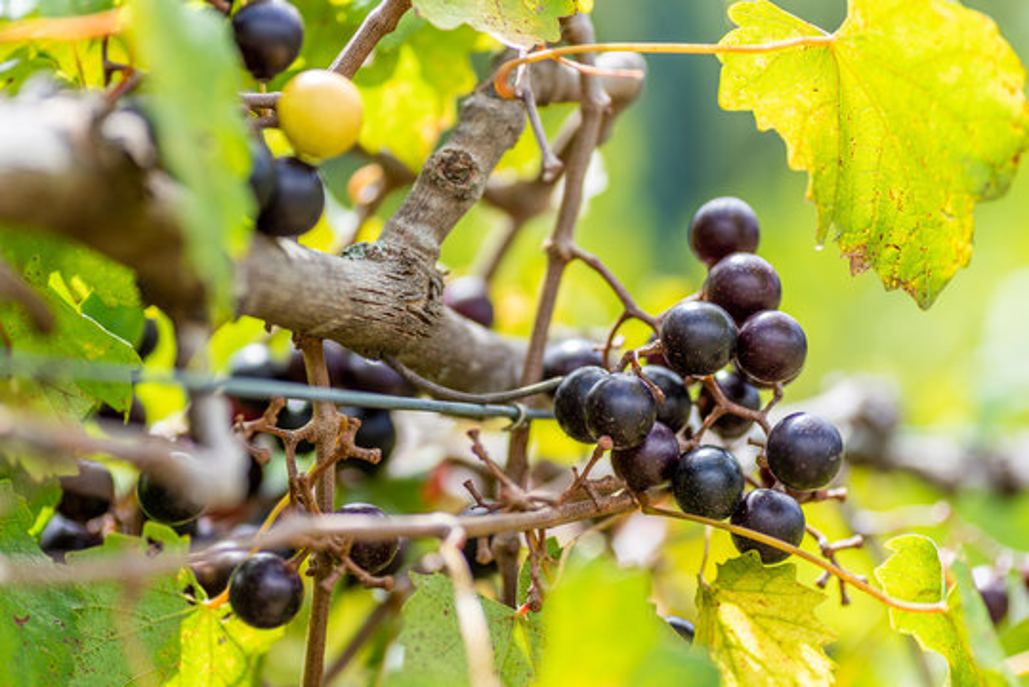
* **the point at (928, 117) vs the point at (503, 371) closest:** point at (928, 117)
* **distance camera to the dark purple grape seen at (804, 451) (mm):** 424
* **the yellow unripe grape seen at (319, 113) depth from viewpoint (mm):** 383
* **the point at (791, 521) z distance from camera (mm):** 426
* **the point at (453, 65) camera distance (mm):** 566
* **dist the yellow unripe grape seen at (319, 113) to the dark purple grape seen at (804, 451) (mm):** 159
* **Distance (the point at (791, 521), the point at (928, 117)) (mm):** 122
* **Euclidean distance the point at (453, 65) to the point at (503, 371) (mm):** 115
